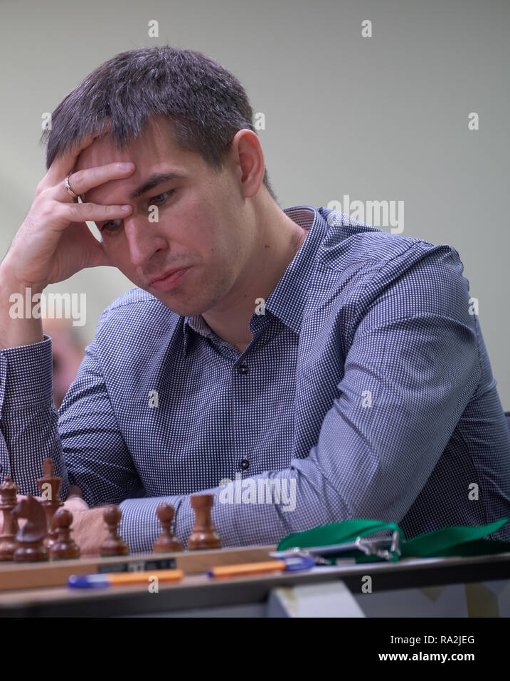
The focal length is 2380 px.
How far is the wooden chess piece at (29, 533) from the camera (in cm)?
196.5
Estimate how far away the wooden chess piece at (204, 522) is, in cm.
203.4
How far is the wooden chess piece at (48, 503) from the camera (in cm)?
214.3
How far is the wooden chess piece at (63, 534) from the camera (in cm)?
195.9
